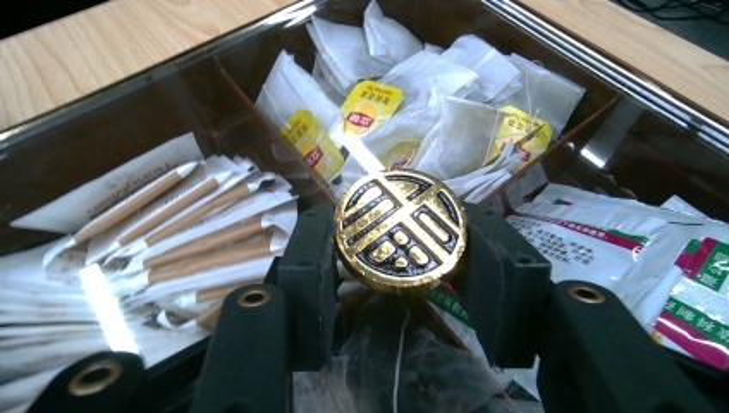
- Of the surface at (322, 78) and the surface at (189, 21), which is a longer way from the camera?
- the surface at (189, 21)
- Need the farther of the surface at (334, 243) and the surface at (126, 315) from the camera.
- the surface at (126, 315)
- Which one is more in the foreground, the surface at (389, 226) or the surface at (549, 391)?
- the surface at (549, 391)
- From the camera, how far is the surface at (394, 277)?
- 8.6 centimeters
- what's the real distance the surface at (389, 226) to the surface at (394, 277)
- 1.4 centimeters
